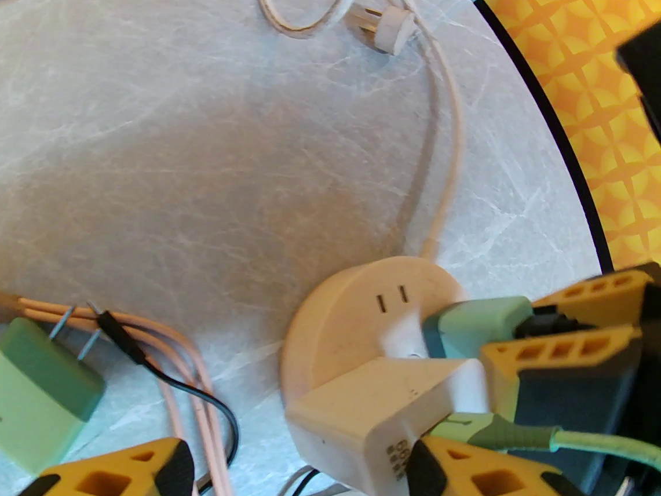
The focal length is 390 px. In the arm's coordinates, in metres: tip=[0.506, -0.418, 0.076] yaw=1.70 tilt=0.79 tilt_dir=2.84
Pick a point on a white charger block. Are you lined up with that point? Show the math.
White charger block: at (358, 425)
Spot straight below the gripper: (211, 407)
Offset right in the image ≈ 0.021 m
Offset up in the image ≈ 0.002 m
Image right, in the arm's axes = (cos(yaw), sin(yaw)) = (cos(1.70), sin(1.70)) = (-0.129, 0.992)
Image up, in the arm's axes = (-sin(yaw), cos(yaw)) = (-0.992, -0.129)
Move = offset right × image right + offset up × image up = 0.021 × (-0.129, 0.992) + 0.002 × (-0.992, -0.129) = (-0.005, 0.021) m
Goal = tip + move = (0.506, -0.418) + (-0.005, 0.021) = (0.501, -0.397) m
Distance to move = √((-0.005)² + 0.021²) = 0.022 m
Lined up (within 0.02 m)? 0.022 ≥ 0.02, so no
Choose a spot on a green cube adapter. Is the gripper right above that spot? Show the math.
Green cube adapter: at (33, 398)
Spot straight below the gripper: (211, 407)
Offset right in the image ≈ -0.067 m
Offset up in the image ≈ 0.003 m
Image right, in the arm's axes = (cos(yaw), sin(yaw)) = (cos(1.70), sin(1.70)) = (-0.129, 0.992)
Image up, in the arm's axes = (-sin(yaw), cos(yaw)) = (-0.992, -0.129)
Move = offset right × image right + offset up × image up = -0.067 × (-0.129, 0.992) + 0.003 × (-0.992, -0.129) = (0.006, -0.067) m
Goal = tip + move = (0.506, -0.418) + (0.006, -0.067) = (0.512, -0.485) m
Distance to move = √(0.006² + (-0.067)²) = 0.067 m
Lined up (within 0.02 m)? 0.067 ≥ 0.02, so no
